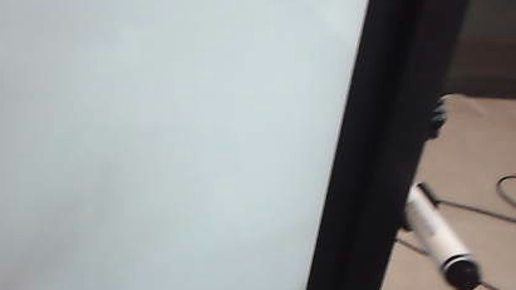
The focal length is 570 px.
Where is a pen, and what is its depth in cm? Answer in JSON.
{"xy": [441, 237], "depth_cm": 25.6}
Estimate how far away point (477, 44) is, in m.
2.47
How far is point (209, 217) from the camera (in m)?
0.28
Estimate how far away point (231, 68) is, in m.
0.24
